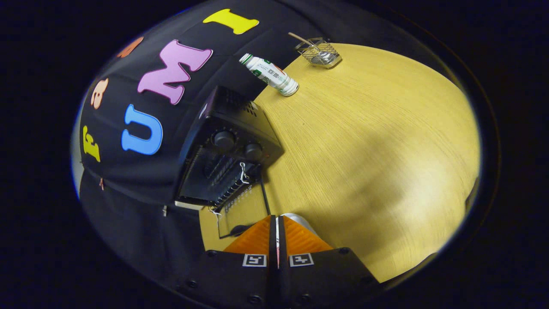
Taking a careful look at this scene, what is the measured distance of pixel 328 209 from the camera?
0.199 m

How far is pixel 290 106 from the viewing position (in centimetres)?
36.8

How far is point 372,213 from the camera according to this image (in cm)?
14.8

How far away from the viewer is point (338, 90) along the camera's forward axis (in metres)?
0.258

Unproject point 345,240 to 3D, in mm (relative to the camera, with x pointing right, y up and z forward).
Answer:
(100, -137, 158)

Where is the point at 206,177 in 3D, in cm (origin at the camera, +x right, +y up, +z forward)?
(-16.9, -4.7, 29.9)

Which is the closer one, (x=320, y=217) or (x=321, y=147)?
(x=320, y=217)

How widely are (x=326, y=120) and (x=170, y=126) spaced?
761 mm

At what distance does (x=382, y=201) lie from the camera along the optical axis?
142 mm

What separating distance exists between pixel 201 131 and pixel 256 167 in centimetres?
14.5

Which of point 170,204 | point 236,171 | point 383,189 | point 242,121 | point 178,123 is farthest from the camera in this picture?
point 170,204

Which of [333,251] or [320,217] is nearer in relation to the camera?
[333,251]

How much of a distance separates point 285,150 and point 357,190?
0.624ft

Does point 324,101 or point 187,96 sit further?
point 187,96

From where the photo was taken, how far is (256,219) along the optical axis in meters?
0.308

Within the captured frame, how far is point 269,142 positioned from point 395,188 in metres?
0.237

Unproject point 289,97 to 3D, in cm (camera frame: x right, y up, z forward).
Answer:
(3.6, 21.7, 38.7)

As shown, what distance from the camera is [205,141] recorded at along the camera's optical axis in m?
0.216

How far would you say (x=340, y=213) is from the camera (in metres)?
0.182

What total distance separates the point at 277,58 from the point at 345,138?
0.666m

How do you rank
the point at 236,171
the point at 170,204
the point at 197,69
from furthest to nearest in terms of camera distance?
1. the point at 170,204
2. the point at 197,69
3. the point at 236,171

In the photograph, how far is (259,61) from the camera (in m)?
0.274

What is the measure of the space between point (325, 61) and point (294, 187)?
0.381 meters
